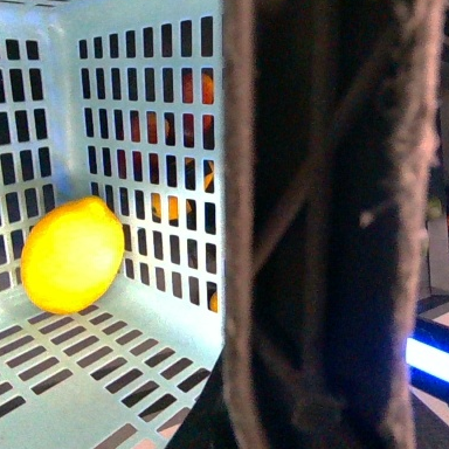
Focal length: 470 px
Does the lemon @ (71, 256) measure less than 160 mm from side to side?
Yes.

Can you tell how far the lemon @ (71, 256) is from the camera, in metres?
~0.302 m.

